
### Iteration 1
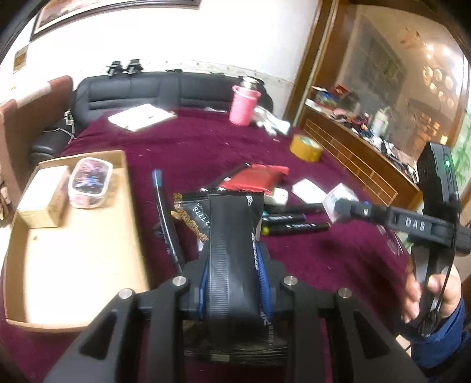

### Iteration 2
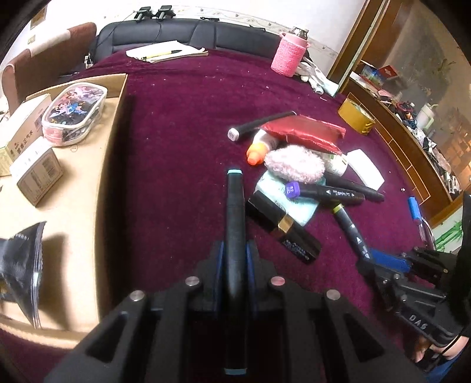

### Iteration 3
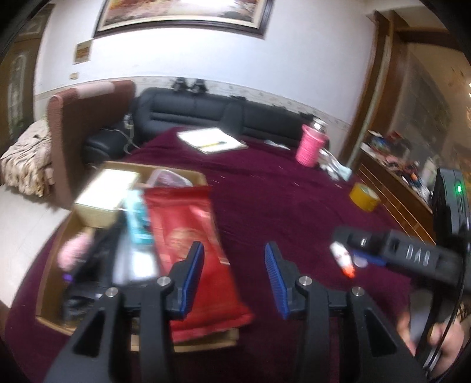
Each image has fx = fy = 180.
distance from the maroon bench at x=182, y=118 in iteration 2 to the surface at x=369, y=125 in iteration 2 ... 46.1 centimeters.
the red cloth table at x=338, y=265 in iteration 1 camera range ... 25.9 centimeters.
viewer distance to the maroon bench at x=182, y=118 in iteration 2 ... 20.4 centimeters.
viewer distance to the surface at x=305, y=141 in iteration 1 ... 56.6 centimeters.
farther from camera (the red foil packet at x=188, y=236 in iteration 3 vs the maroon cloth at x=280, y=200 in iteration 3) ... The maroon cloth.
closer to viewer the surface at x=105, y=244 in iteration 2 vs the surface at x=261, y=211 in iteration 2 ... The surface at x=105, y=244 in iteration 2.
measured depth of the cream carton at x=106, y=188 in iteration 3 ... 22.0 centimeters.
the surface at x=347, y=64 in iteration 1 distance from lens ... 107.5 centimeters.
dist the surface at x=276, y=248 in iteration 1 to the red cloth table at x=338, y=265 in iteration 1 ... 12.0 centimeters.
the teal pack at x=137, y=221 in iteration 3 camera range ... 18.2 centimeters.
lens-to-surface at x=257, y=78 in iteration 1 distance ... 153.7 centimeters.
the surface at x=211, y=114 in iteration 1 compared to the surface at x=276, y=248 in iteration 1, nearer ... The surface at x=276, y=248 in iteration 1.
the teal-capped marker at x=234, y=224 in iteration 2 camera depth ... 11.9 centimeters.
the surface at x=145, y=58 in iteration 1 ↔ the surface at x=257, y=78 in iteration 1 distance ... 111.6 centimeters.
